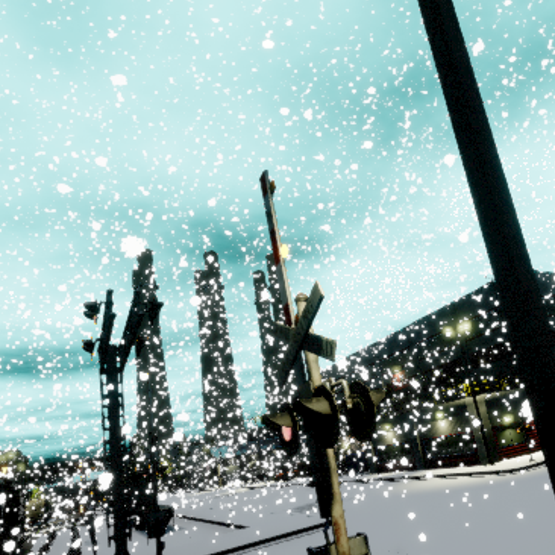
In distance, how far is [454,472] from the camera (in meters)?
31.2

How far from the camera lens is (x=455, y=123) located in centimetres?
331

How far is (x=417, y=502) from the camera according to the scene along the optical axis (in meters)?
22.9

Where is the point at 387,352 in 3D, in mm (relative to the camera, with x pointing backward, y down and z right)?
(-57850, 9417, 13837)

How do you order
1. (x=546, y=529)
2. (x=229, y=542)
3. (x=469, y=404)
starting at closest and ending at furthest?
1. (x=546, y=529)
2. (x=229, y=542)
3. (x=469, y=404)

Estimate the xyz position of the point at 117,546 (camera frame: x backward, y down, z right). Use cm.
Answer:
(-1939, 1049, -599)

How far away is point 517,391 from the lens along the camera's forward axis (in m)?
33.4

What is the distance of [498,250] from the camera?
9.56 ft

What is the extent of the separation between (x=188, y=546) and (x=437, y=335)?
34.2 meters

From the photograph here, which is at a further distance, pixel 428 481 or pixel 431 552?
pixel 428 481

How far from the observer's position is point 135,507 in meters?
47.0

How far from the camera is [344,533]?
5.67 metres

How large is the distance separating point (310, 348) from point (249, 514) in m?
29.5

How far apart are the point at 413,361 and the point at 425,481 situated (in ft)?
72.0

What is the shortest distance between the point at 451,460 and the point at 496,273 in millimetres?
37726

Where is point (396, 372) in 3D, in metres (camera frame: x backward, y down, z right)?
(-55.99, 11.53, 14.54)

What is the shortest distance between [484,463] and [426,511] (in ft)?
49.4

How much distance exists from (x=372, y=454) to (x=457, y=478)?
56.0 feet

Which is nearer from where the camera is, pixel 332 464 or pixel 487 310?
pixel 332 464

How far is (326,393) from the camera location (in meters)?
5.53

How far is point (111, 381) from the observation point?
21.7 metres

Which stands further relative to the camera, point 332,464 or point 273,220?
point 273,220

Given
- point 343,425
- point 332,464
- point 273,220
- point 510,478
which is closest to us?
point 332,464
